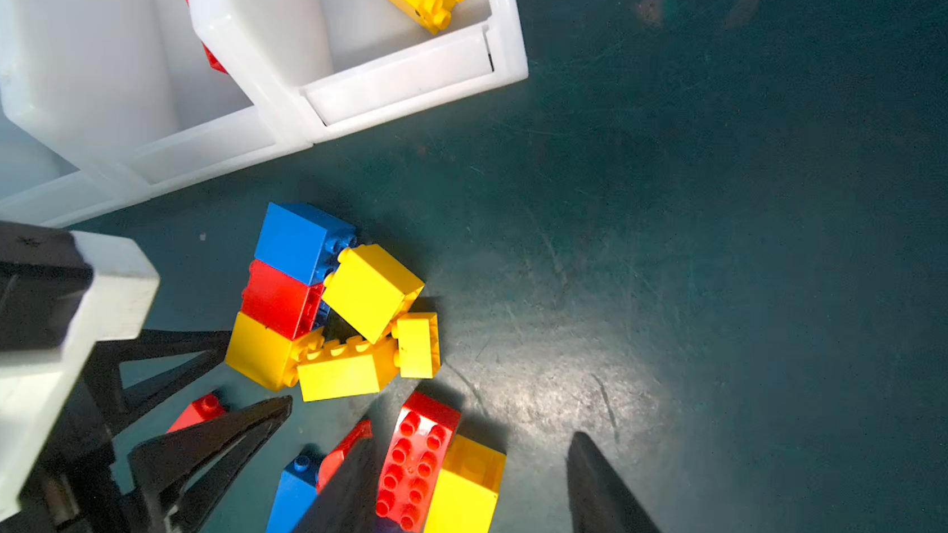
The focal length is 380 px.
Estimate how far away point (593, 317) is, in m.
0.206
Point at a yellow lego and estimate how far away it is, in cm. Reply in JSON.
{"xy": [471, 474], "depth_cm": 20.3}
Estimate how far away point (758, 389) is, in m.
0.190
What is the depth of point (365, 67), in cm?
17.8
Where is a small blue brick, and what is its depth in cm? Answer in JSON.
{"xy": [306, 237], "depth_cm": 20.9}
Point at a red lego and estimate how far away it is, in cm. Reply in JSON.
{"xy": [426, 427], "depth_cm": 21.3}
